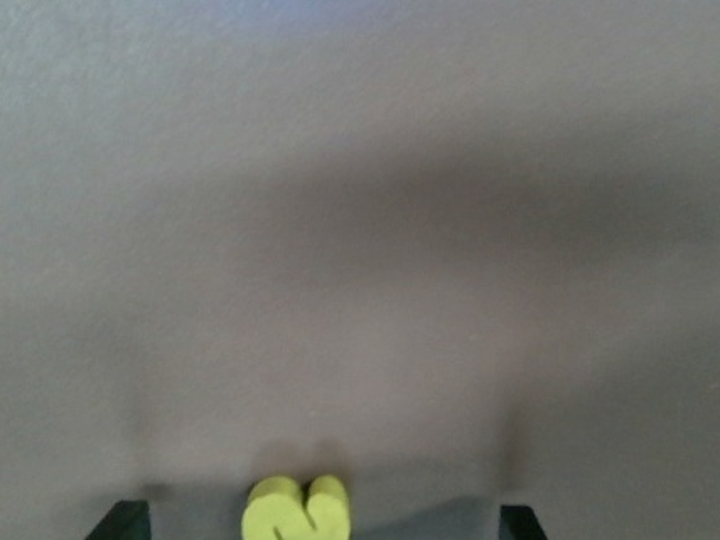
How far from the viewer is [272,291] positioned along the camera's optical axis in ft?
0.466

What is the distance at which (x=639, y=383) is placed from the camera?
0.147m

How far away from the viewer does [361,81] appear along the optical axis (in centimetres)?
13.2

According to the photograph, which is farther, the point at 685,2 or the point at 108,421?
the point at 108,421

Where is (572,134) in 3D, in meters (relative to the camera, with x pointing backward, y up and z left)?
(-0.134, 0.028, -0.044)

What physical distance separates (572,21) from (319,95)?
0.052 m

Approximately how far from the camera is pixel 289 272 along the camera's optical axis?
14.1 centimetres

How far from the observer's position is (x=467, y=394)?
148mm

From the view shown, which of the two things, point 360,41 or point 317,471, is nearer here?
point 360,41

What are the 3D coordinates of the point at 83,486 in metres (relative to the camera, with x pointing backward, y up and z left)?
(-0.154, -0.051, 0.065)

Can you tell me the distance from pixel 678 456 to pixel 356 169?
10.1 cm

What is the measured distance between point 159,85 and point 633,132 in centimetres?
9.7

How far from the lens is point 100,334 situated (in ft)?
0.475

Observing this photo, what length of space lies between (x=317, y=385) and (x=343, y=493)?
0.087 ft

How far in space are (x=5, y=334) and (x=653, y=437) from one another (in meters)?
0.149

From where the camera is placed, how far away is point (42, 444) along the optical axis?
151 mm

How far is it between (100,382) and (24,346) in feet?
0.060

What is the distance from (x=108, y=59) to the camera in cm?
13.1

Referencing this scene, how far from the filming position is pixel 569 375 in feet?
0.480

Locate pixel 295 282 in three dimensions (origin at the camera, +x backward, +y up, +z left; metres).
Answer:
(-0.141, -0.003, 0.014)

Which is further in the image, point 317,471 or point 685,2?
point 317,471
